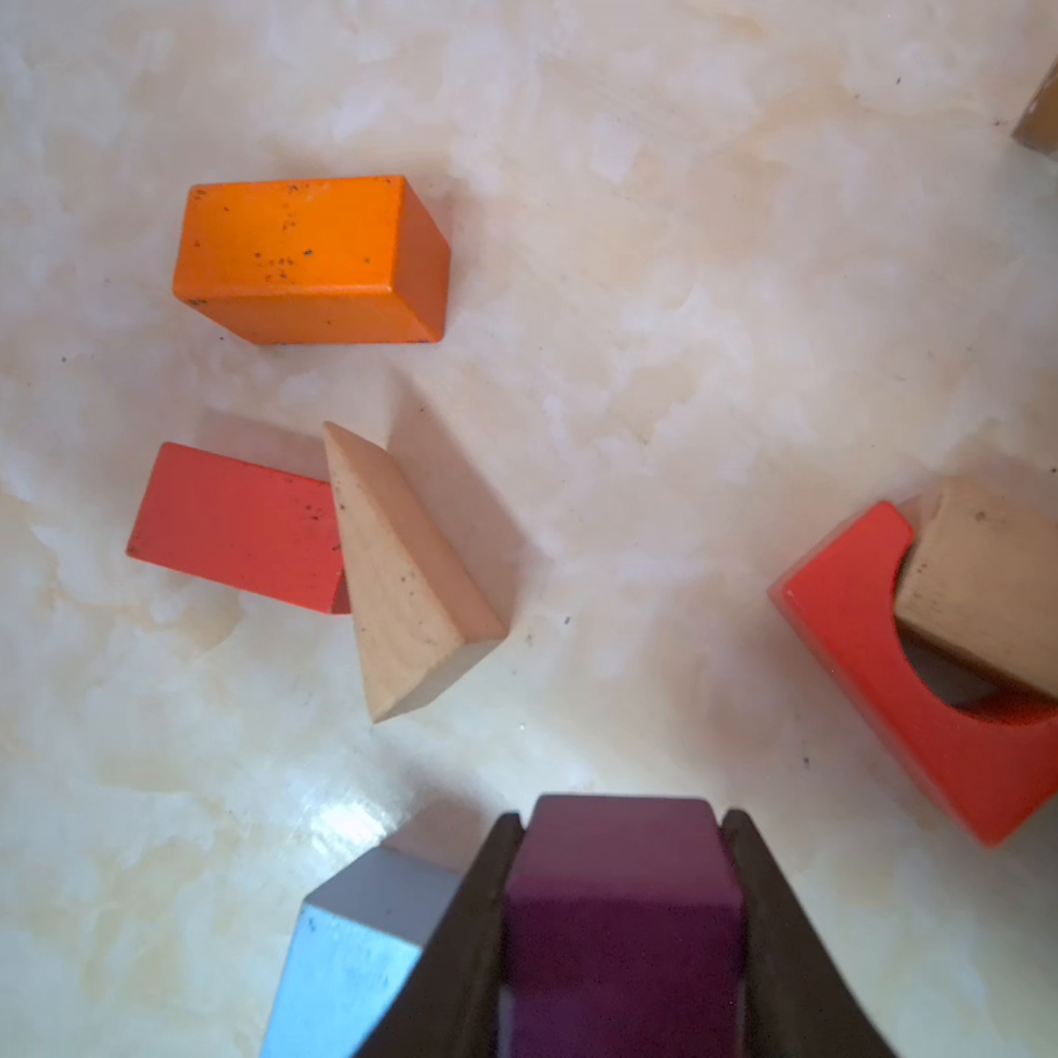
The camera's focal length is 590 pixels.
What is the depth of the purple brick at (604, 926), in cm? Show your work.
True span ≈ 2.8 cm
Edge pixels: (505, 926), (743, 926)
Span in the image = 743 - 505 = 238 px
Distance = focal length · true span / span in the image = 590 · 2.8 / 238 = 6.9 cm
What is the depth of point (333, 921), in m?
0.118
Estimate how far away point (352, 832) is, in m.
0.150
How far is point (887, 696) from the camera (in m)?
0.115
